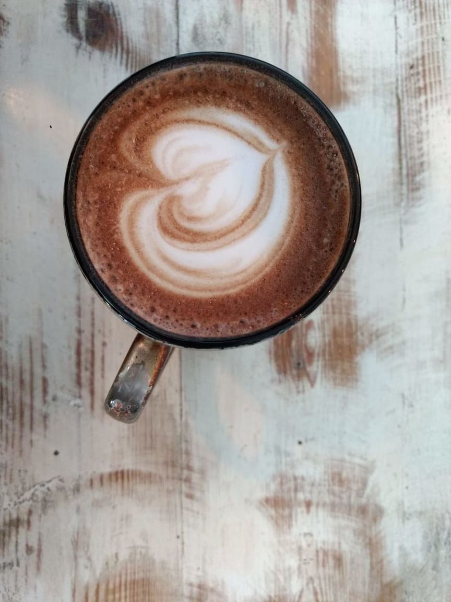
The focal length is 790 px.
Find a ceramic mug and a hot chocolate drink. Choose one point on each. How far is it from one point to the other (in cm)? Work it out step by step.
Ceramic mug: pixel (157, 338), depth ~ 23.4 cm
Hot chocolate drink: pixel (213, 200), depth ~ 24.4 cm
Offset in the image plane ~ 4.5 cm
Depth offset = 24.4 - 23.4 = 1.0 cm
Distance = sqrt(offset in the image plane**2 + depth offset**2) = sqrt(4.5**2 + 1.0**2) = 4.6 cm
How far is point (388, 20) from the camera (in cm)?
28.4
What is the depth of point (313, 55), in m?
0.282
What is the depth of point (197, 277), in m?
0.244
